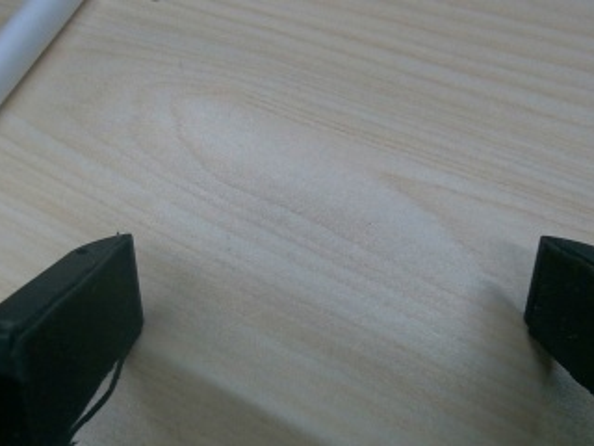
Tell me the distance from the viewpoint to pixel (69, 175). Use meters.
0.116m
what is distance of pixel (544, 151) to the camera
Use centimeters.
11.9cm
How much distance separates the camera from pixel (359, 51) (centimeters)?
13.9cm
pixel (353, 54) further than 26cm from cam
no
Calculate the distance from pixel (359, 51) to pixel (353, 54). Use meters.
0.003m
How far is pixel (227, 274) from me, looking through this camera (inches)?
4.0in
